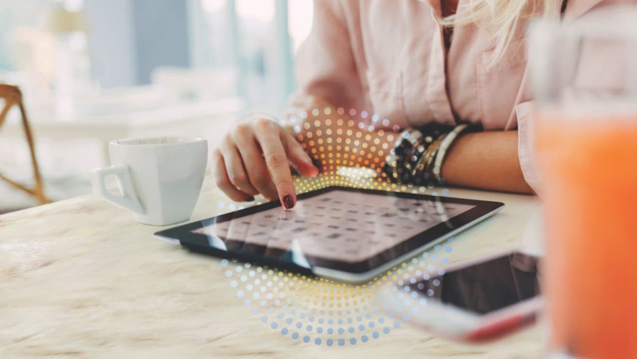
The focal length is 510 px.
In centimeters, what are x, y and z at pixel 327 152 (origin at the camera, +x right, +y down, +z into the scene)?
(1, -4, 84)

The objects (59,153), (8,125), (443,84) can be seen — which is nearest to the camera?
(443,84)

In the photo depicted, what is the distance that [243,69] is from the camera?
4566 mm

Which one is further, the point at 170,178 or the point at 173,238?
the point at 170,178

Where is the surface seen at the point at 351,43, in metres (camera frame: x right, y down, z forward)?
(0.06, -0.27, 0.99)

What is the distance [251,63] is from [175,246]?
13.8ft

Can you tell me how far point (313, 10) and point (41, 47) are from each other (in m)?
4.34

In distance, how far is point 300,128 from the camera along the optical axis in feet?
2.84

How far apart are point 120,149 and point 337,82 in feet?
1.89

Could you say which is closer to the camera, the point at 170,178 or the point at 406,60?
the point at 170,178

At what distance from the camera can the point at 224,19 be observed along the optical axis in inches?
183

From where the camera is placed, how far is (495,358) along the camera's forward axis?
26 centimetres

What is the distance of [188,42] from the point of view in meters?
5.10

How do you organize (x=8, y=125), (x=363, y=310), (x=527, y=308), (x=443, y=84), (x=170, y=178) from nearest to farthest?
1. (x=527, y=308)
2. (x=363, y=310)
3. (x=170, y=178)
4. (x=443, y=84)
5. (x=8, y=125)

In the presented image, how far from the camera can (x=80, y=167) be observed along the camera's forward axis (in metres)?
3.73

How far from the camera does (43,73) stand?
454 cm

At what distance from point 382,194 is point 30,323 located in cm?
37

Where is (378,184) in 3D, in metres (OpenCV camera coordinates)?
(0.08, 0.01, 0.70)

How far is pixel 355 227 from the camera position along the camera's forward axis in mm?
443

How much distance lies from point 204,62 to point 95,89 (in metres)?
1.13

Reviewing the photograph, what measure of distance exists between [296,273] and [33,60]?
5.02 meters

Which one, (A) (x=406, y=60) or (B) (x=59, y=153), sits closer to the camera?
(A) (x=406, y=60)

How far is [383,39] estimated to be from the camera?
914 mm
